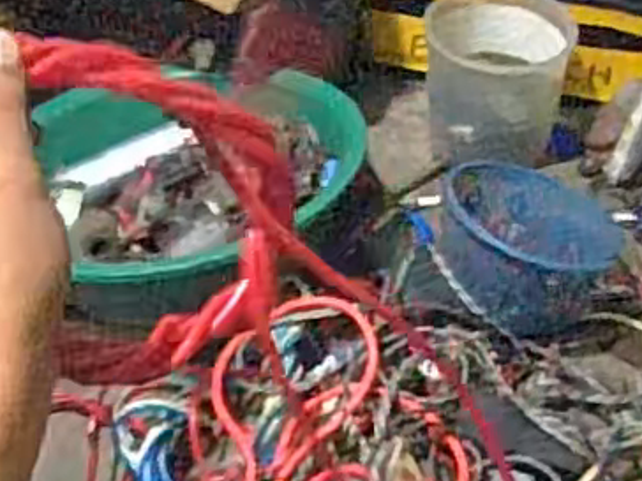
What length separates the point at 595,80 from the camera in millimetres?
1146

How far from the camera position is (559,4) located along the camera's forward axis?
1140 millimetres

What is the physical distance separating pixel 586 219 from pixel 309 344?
14.36 inches

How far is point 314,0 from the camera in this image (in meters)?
1.154

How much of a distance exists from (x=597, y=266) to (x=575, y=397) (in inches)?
5.99

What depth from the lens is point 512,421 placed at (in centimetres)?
87.1

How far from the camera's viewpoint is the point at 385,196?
3.723ft

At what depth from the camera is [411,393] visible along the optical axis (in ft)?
2.870

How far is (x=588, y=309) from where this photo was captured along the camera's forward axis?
0.992 meters

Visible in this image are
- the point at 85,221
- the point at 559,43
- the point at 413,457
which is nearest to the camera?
the point at 413,457

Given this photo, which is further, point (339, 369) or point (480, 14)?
point (480, 14)

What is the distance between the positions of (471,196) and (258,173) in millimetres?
660

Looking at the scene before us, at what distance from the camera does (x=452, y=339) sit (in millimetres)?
907

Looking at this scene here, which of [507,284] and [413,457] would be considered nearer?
[413,457]

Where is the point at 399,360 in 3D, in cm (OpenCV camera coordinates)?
(6.7, 10.1, 88.6)

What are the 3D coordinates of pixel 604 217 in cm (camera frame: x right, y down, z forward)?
(30.6, -2.4, 109.8)

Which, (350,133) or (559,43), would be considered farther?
(559,43)

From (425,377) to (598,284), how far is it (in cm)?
23.3

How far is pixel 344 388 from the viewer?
2.910 ft

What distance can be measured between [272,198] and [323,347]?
462 mm

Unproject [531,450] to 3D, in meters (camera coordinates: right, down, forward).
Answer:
(0.175, 0.173, 0.861)

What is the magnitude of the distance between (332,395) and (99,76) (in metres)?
0.525

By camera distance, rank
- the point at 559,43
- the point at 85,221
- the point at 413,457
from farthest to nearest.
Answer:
the point at 559,43 → the point at 85,221 → the point at 413,457
